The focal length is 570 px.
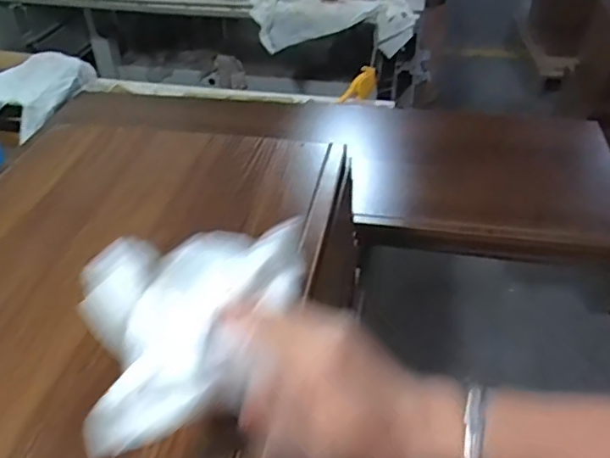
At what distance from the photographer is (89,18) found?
7.083ft

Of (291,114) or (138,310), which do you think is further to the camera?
(291,114)

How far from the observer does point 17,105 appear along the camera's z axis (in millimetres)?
1052

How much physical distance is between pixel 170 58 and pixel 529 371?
5.953 ft

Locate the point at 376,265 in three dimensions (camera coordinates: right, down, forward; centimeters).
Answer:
(25.2, 13.0, 200.6)

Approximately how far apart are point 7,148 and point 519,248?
0.918 m

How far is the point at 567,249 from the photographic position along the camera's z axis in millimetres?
772

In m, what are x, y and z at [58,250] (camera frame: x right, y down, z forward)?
(-0.211, 0.019, 0.489)

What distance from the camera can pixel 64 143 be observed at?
0.622 metres

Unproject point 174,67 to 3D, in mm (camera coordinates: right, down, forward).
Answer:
(-523, -645, 2277)

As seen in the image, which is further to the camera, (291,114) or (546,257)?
(291,114)

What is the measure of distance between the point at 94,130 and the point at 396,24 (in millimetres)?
1144

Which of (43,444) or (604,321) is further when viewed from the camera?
(604,321)

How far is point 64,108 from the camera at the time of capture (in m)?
1.112

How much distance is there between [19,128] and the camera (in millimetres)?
1066

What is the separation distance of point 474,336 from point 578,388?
425 millimetres

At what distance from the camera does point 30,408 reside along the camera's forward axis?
37.7 cm

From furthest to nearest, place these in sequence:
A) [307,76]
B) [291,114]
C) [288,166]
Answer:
[307,76]
[291,114]
[288,166]

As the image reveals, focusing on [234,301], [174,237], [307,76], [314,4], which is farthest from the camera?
[307,76]

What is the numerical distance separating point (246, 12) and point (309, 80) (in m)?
0.526

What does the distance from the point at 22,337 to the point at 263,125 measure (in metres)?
0.766

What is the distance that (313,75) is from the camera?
2187 millimetres

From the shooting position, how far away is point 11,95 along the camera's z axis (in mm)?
1083
